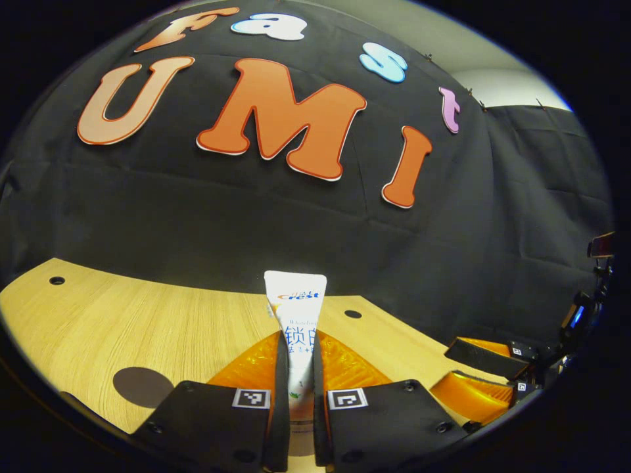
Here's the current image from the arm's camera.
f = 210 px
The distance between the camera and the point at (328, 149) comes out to 50 cm.
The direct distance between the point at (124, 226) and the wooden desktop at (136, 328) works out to 29 cm.
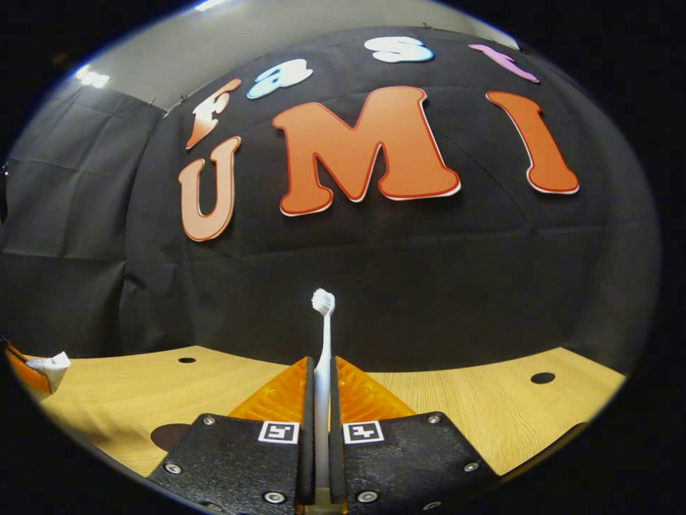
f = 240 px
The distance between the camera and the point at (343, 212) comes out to 41 cm.
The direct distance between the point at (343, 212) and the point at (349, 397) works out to 36 cm.
